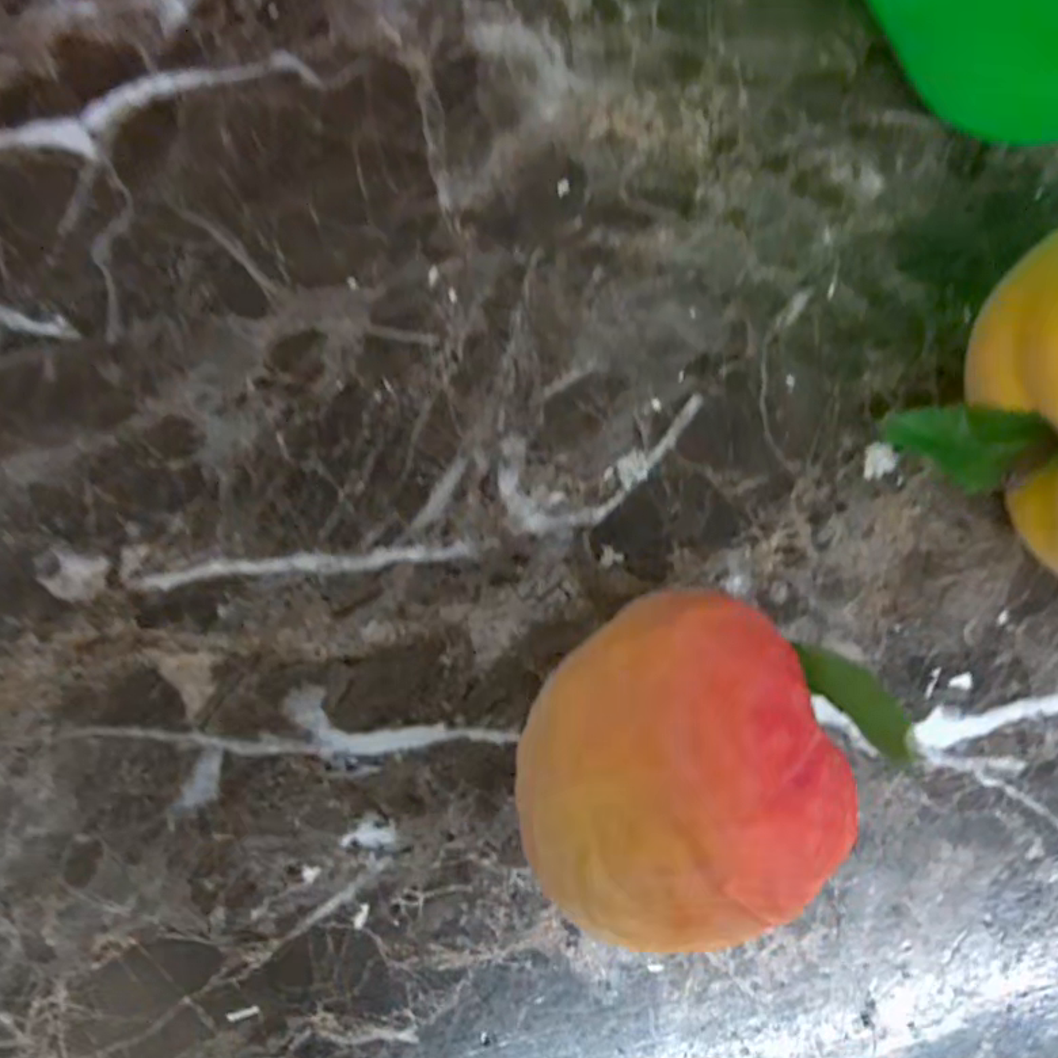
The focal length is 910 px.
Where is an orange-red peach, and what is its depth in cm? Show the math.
Location: (688, 787)
Edge pixels: (525, 848), (813, 714)
Apparent size = sqrt((813 - 525)^2 + (848 - 714)^2) = 318 px
Actual size ≈ 6.2 cm
Distance from the camera = focal length * actual size / apparent size = 910 * 6.2 / 318 = 17.7 cm
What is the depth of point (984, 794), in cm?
23.5
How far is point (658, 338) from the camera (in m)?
0.23
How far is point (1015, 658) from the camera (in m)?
0.24
